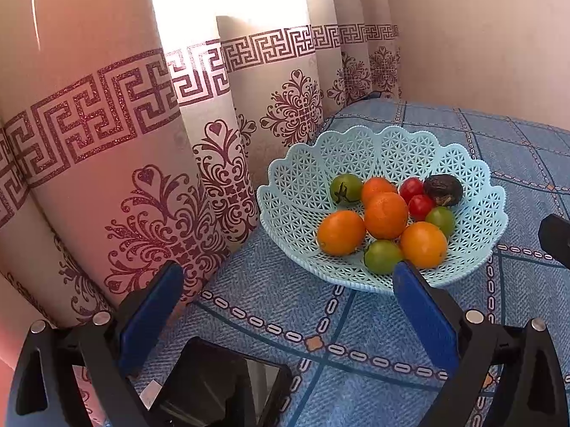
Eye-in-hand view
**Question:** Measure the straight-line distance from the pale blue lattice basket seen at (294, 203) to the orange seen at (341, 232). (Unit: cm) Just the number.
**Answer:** 6.3

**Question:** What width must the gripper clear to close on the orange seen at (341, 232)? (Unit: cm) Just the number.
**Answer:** 4.2

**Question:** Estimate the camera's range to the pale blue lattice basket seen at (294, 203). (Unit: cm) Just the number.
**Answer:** 25.1

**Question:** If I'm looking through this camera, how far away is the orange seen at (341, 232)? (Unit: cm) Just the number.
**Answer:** 20.4

